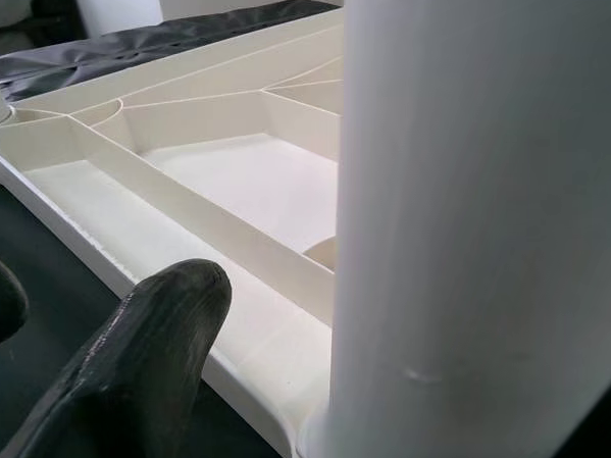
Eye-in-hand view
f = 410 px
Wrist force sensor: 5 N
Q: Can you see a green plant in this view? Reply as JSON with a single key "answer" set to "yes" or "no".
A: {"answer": "no"}
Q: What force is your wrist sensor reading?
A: My wrist force sensor reads 5 N.
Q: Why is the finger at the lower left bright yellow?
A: It's black, not yellow.
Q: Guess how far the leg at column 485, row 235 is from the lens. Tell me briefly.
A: Roughly 5.2 cm from the viewpoint.
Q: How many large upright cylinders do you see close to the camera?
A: There is one large upright cylinder close to the camera.
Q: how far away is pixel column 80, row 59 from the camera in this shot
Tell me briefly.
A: 55.7 cm.
